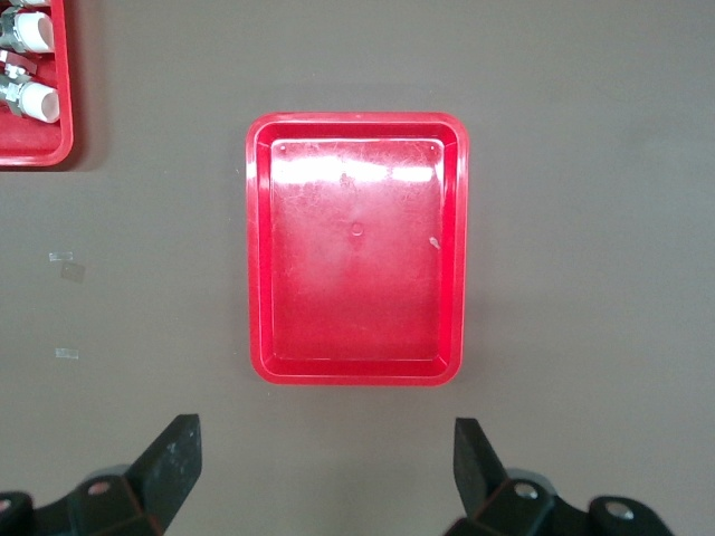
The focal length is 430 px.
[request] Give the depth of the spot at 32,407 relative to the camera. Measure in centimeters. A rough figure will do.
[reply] It's about 59 centimeters away.
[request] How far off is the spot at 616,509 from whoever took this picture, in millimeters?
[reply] It's roughly 95 millimeters from the lens.
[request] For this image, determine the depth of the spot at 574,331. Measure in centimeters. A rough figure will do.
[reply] Somewhere near 56 centimeters.
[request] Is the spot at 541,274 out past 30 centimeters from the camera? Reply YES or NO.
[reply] YES.
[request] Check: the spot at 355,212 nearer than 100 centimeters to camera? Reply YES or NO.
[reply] YES.
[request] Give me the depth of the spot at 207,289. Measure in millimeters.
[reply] Close to 565 millimeters.
